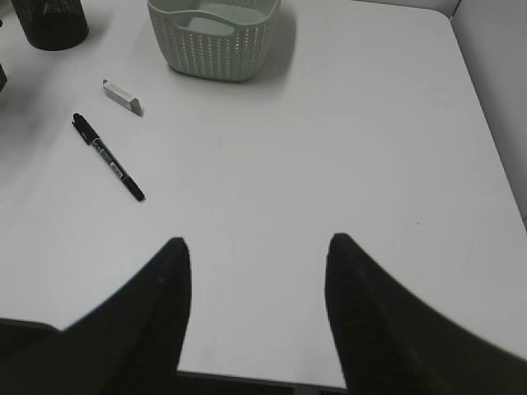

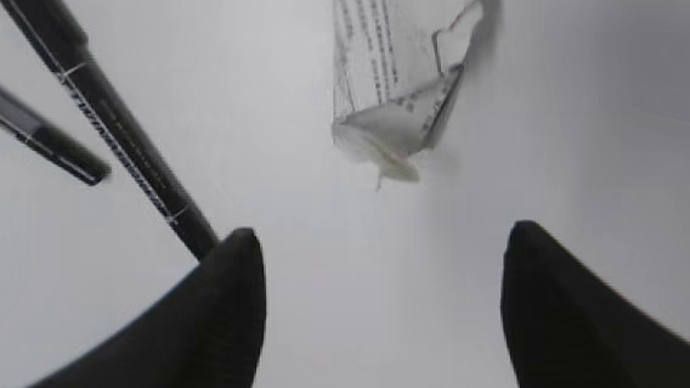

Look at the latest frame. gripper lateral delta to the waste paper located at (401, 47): 0.7cm to the right
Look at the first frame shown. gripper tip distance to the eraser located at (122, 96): 39.4cm
